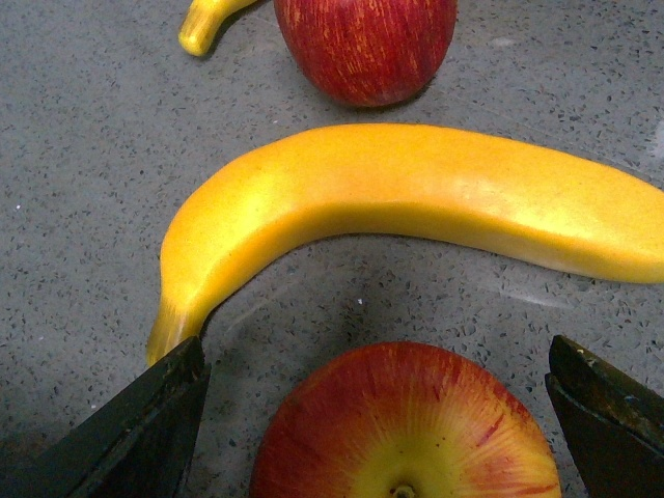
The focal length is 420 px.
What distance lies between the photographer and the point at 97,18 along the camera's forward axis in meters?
0.26

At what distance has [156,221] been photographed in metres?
0.19

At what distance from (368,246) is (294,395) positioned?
8.6 cm

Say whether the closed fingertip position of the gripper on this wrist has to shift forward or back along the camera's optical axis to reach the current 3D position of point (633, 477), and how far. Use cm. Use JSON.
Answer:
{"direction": "back", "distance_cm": 2.8}

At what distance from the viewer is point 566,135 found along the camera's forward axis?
0.17 m

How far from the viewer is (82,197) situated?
0.20 meters

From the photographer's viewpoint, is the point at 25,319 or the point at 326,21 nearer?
the point at 326,21

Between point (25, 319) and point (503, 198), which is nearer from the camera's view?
point (503, 198)

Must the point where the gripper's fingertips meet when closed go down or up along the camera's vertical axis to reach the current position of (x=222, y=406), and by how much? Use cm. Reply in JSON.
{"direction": "down", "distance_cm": 3.5}

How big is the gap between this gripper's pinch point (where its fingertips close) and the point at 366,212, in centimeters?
5.7

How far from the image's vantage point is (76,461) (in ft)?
0.20

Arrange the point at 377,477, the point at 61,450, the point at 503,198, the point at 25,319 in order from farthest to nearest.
the point at 25,319 → the point at 503,198 → the point at 377,477 → the point at 61,450

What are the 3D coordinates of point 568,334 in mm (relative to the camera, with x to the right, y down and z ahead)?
(84, 28, 146)

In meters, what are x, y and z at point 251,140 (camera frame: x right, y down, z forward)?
(-0.039, -0.055, 0.199)

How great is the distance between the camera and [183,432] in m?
0.09

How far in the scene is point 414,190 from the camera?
0.455 ft

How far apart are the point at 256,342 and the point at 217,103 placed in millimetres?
126

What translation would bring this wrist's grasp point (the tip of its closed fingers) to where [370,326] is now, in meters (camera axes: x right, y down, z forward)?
(0.006, 0.006, 0.056)

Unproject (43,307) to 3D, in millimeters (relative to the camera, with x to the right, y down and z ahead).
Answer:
(-128, 23, 182)

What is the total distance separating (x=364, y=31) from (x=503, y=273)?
10.1 centimetres

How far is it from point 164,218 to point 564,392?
16.9 centimetres

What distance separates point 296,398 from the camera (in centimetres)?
9.4

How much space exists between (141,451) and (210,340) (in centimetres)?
9.3

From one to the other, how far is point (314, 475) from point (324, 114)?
16.0cm

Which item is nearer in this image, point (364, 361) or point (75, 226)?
point (364, 361)

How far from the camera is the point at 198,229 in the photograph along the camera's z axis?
0.15 m

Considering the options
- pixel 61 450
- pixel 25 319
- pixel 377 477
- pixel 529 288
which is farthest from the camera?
pixel 25 319
